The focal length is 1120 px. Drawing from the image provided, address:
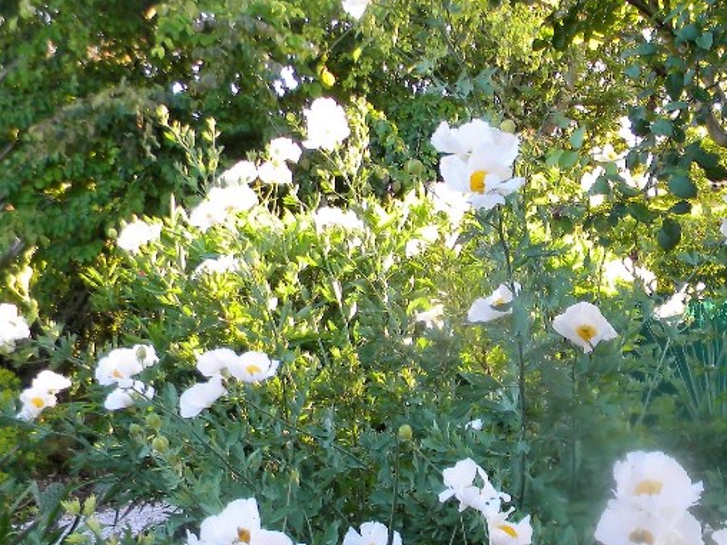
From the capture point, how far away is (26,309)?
3396 mm

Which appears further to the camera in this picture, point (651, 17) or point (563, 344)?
point (651, 17)

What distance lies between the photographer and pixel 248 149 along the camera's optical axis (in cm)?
1057

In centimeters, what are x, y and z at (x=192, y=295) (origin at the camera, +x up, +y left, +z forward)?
(-6, 46, 314)

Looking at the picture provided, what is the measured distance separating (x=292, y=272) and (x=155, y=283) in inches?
19.7

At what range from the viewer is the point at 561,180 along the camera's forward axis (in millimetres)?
3222

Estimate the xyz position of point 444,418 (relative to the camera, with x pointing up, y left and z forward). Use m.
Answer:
(-0.30, -0.17, 2.32)

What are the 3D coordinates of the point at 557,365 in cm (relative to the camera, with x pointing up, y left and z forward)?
(-19, -39, 222)

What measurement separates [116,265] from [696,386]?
7.91 feet

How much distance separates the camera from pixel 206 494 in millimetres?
2187

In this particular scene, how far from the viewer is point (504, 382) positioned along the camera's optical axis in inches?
90.2

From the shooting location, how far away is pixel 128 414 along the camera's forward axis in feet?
11.0

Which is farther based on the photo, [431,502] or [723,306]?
[723,306]

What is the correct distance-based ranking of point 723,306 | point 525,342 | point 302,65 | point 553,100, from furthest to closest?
point 302,65 > point 553,100 > point 723,306 > point 525,342

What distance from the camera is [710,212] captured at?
5.48 meters

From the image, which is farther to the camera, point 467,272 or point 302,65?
point 302,65

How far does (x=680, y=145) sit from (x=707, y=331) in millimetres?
541

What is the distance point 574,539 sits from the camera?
1.94 m

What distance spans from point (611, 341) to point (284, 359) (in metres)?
0.89

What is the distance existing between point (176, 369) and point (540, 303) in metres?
1.37

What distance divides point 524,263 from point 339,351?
0.86 metres

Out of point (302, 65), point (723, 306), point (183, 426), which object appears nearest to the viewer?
point (183, 426)

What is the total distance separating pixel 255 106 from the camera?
32.9 ft
